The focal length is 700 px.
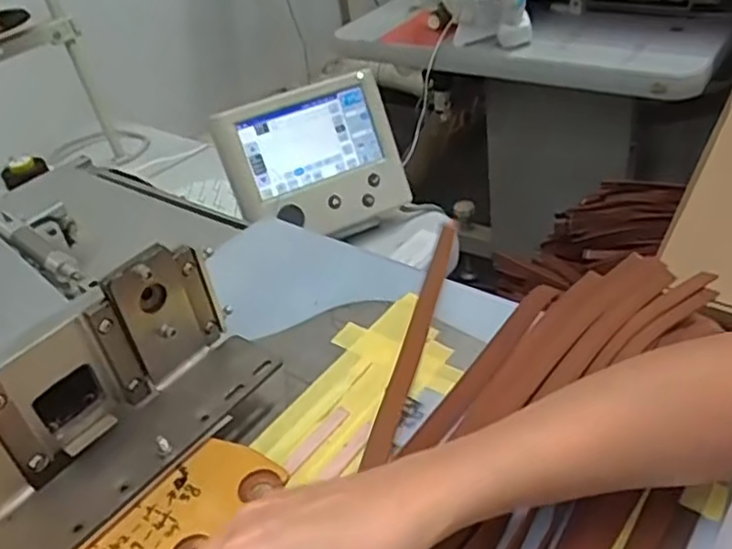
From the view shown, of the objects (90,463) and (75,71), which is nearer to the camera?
(90,463)

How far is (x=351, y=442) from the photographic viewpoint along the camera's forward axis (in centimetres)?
44.6

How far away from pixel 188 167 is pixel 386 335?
68.6 centimetres

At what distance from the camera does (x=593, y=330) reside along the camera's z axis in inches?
19.09

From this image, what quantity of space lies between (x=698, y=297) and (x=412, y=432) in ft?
0.865

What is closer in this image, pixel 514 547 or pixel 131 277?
pixel 514 547

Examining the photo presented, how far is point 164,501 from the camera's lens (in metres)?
0.399

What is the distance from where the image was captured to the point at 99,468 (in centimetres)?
42.1

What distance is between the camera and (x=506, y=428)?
33.1cm

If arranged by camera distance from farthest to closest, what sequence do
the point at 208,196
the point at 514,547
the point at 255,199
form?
the point at 208,196
the point at 255,199
the point at 514,547

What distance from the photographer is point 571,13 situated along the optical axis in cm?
139.9

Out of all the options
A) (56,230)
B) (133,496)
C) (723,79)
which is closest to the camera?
(133,496)

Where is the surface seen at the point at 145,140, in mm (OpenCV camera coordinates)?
(-361, -220, 1156)

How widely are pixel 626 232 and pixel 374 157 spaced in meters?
0.431

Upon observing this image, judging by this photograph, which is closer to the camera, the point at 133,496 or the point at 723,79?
the point at 133,496

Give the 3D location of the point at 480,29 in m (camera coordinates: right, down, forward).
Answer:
(0.216, -0.459, 1.300)

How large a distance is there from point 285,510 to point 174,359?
17.8 cm

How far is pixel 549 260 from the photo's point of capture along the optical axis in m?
1.072

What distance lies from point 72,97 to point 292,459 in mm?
834

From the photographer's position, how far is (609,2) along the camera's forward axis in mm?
1389

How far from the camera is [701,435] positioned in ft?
1.060

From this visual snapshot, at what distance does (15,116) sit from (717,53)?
1170mm

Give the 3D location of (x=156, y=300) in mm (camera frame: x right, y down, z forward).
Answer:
(-131, 16, 441)
